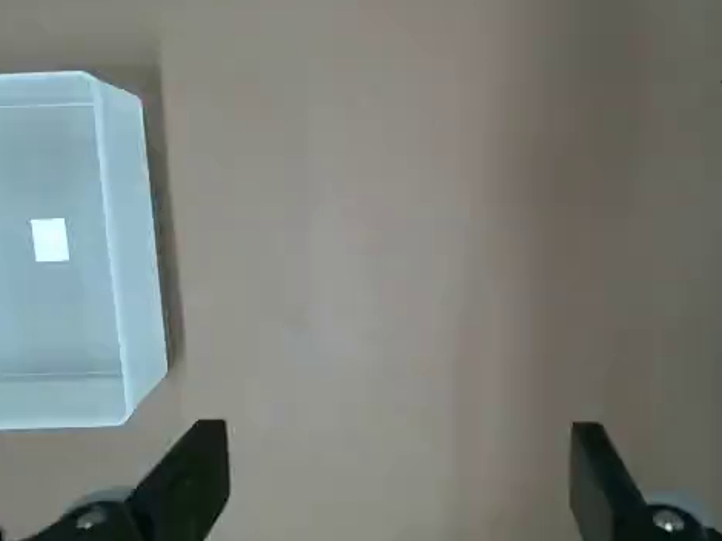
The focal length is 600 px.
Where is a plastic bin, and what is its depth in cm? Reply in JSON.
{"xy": [51, 300], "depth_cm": 63.7}
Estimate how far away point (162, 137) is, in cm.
61.5
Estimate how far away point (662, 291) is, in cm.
63.2
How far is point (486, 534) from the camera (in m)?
0.671
